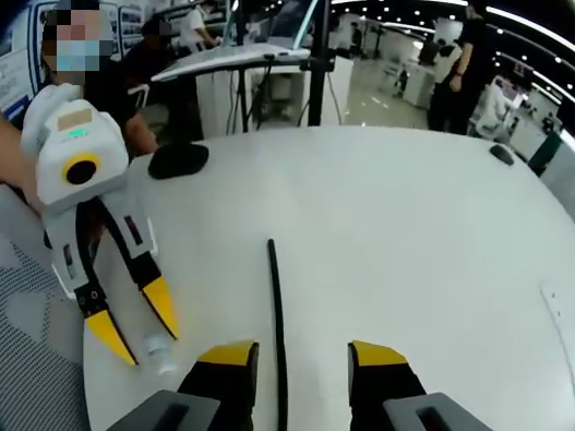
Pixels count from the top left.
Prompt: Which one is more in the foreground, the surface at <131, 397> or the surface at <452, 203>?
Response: The surface at <131, 397>.

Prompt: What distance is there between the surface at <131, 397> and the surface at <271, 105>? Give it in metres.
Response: 2.482 metres.

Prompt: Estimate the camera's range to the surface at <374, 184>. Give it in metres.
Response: 0.303 metres.

